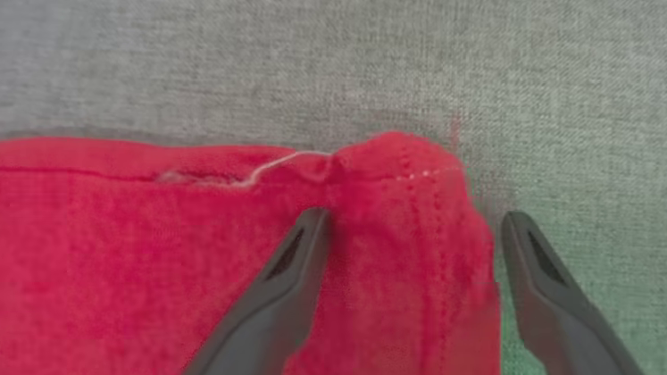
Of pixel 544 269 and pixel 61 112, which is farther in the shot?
pixel 61 112

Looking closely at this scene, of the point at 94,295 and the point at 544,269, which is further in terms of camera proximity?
the point at 94,295

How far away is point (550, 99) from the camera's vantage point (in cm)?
10.6

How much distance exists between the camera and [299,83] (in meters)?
0.110

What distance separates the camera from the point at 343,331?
102 millimetres

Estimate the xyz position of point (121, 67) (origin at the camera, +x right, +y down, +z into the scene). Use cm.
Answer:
(-5.0, -2.9, 11.3)

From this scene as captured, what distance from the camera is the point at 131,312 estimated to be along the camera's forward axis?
0.346ft

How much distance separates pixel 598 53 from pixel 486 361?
3.29 inches

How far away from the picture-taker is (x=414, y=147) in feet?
0.327

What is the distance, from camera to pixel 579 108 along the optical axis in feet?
0.347

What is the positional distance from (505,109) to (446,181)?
1.10 inches

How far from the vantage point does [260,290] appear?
85 mm

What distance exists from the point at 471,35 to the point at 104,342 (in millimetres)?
110

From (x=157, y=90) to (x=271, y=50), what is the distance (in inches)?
1.12

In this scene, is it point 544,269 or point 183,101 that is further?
point 183,101

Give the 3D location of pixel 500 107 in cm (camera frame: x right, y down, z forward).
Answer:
(4.2, -2.0, 10.7)

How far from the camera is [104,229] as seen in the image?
10.6cm

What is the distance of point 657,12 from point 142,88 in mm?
137

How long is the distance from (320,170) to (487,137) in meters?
0.042

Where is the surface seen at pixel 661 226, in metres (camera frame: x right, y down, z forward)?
(0.084, 0.011, 0.103)

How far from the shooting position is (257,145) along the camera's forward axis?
4.27 inches
